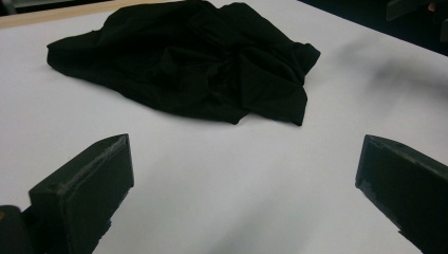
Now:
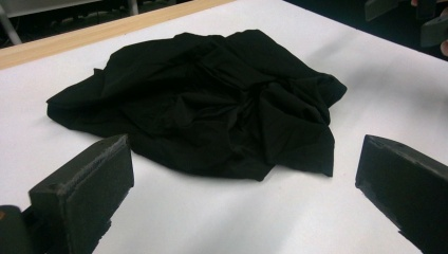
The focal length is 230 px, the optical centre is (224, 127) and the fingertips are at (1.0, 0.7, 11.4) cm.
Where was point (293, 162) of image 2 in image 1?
[266, 111]
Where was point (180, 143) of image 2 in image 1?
[164, 88]
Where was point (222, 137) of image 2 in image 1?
[201, 80]
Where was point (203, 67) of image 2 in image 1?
[190, 26]
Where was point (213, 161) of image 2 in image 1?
[192, 100]
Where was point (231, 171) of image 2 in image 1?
[208, 112]
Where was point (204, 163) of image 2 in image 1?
[184, 103]
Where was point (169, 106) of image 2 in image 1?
[158, 61]
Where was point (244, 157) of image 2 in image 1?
[221, 103]
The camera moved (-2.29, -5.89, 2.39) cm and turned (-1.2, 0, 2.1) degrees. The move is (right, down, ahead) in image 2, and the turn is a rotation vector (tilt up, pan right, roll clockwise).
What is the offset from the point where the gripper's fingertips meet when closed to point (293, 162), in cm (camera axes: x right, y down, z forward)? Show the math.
Match in image 1: (266, 111)
Lens distortion: small
With the camera's turn undone = (266, 111) rotated by (1.2, 0, -2.1) degrees = (265, 105)
Shift in y = 105 − 162 = -57 px
Pixels from centre = 105 − 127 = -22 px
Depth = (focal length × move down − pixels from centre × move ahead) ÷ shift = (230 × (-5.89) − (-22) × 2.39) ÷ (-57) = (-1354.7 − (-52.58)) ÷ (-57) = -1302.12 ÷ (-57) = 22.8 cm
Right of the camera = (x − centre x) × depth ÷ focal length = (293 − 224) × 22.8 ÷ 230 = 6.8 cm
Down from the camera = (y − centre y) × depth ÷ focal length = (162 − 127) × 22.8 ÷ 230 = 3.5 cm
From the fingertips = (right, down, depth) − fingertips = (6.8, 3.5, 22.8) − (1.0, 0.7, 11.4) = (5.8, 2.8, 11.4) cm
Between the fingers? no
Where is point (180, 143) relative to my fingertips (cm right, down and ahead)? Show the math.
Match in image 1: (164, 88)
Lens distortion: small
With the camera's turn undone = (164, 88) rotated by (1.2, 0, -2.1) degrees = (162, 85)
Shift in y = 85 − 143 = -58 px
Pixels from centre = 85 − 127 = -42 px
Depth = (focal length × move down − pixels from centre × move ahead) ÷ shift = (230 × (-5.89) − (-42) × 2.39) ÷ (-58) = (-1354.7 − (-100.38)) ÷ (-58) = -1254.32 ÷ (-58) = 21.6 cm
Right of the camera = (x − centre x) × depth ÷ focal length = (180 − 224) × 21.6 ÷ 230 = -4.1 cm
Down from the camera = (y − centre y) × depth ÷ focal length = (143 − 127) × 21.6 ÷ 230 = 1.5 cm
From the fingertips = (right, down, depth) − fingertips = (-4.1, 1.5, 21.6) − (1.0, 0.7, 11.4) = (-5.1, 0.8, 10.2) cm
Between the fingers? no
